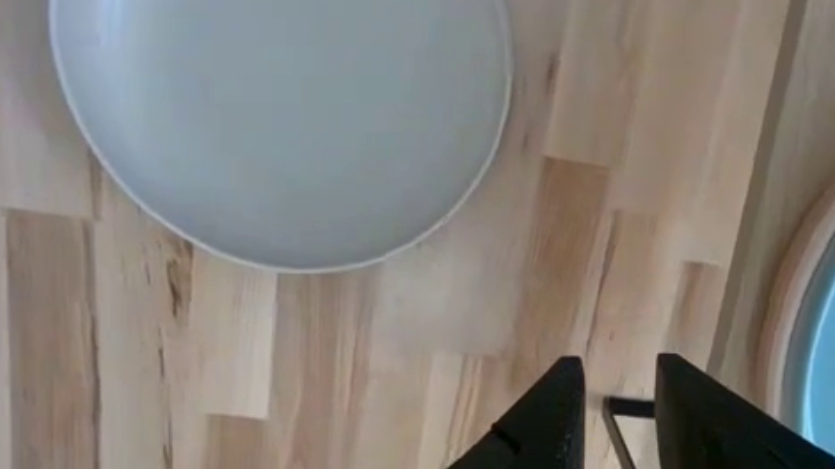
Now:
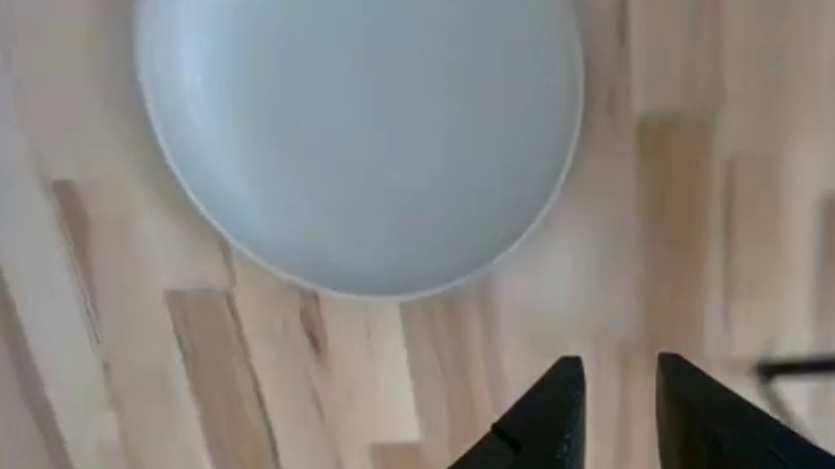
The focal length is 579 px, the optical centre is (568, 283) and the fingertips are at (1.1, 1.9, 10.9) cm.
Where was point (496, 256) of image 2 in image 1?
[389, 250]
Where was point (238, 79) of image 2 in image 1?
[159, 11]
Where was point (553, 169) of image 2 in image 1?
[459, 185]
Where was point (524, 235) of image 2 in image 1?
[421, 237]
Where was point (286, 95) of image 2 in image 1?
[208, 41]
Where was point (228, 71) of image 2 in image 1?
[149, 1]
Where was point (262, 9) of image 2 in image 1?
out of view
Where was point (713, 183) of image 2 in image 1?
[599, 229]
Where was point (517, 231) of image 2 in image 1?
[414, 232]
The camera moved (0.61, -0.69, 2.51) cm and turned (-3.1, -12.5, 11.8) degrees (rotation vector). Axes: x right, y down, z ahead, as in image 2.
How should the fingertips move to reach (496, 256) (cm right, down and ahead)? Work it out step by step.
Same point in image 1: (389, 250)
Lens distortion: small
Without the rotation = (389, 250) rotated by (3.1, 12.5, -11.8) degrees = (514, 244)
Disparity in x = 514 − 496 = 18 px
Pixels from centre = 514 − 568 = -54 px
Depth = (focal length × move right − pixels from centre × move ahead) ÷ disparity = (579 × 0.61 − (-54) × 2.51) ÷ 18 = (353.19 − (-135.54)) ÷ 18 = 488.73 ÷ 18 = 27.2 cm
Right of the camera = (x − centre x) × depth ÷ focal length = (496 − 568) × 27.2 ÷ 579 = -3.4 cm
Down from the camera = (y − centre y) × depth ÷ focal length = (256 − 283) × 27.2 ÷ 579 = -1.3 cm
From the fingertips = (right, down, depth) − fingertips = (-3.4, -1.3, 27.2) − (1.1, 1.9, 10.9) = (-4.5, -3.2, 16.3) cm
Between the fingers? no
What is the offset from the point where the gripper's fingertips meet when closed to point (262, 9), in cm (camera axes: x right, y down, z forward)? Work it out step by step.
Same point in image 1: out of view, so can't triangulate
Depth by eye ≈ 26.8 cm
Right of the camera ≈ -14.4 cm
Down from the camera ≈ -12.9 cm
From the fingertips = (right, down, depth) − fingertips = (-14.4, -12.9, 26.8) − (1.1, 1.9, 10.9) = (-15.5, -14.8, 15.9) cm
Between the fingers? no
